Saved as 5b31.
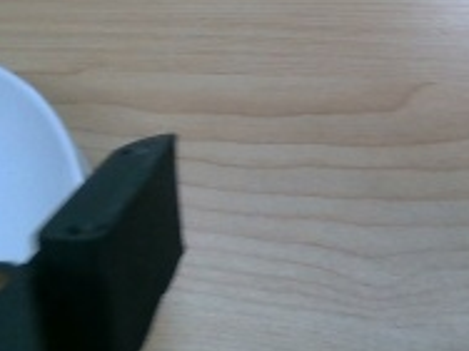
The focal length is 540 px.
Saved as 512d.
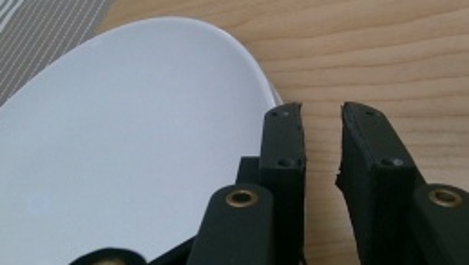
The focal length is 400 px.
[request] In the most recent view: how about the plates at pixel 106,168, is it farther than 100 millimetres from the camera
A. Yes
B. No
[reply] A
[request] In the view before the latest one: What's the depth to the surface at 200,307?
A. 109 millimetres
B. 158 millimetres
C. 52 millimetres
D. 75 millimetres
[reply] B
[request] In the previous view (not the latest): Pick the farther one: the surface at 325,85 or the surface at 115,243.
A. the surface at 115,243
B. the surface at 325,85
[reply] B
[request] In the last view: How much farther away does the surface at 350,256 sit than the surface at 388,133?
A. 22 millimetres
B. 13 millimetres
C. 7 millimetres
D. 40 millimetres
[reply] D
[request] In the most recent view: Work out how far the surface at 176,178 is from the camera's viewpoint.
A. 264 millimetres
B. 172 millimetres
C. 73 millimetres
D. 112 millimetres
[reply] B
